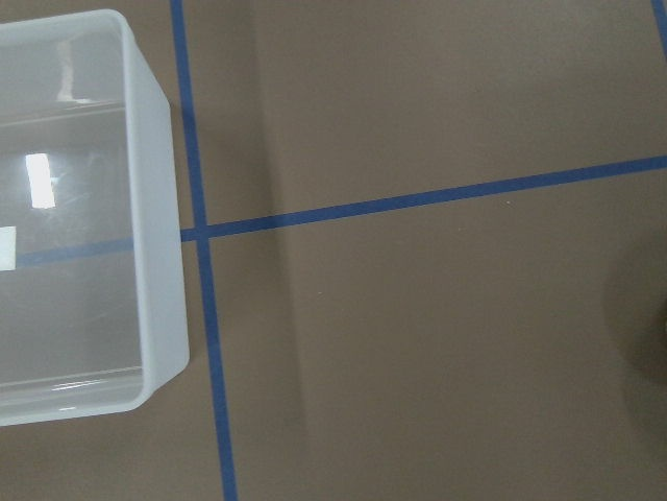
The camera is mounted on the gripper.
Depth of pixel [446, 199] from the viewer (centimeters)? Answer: Somewhere near 37.2 cm.
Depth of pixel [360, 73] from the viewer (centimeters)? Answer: Somewhere near 38.1 cm.
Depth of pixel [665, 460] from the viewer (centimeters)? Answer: Somewhere near 35.6 cm.
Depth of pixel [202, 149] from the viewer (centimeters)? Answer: Somewhere near 37.4 cm.
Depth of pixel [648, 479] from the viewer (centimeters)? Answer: Somewhere near 35.5 cm.
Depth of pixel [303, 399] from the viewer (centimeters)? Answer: Somewhere near 35.6 cm.
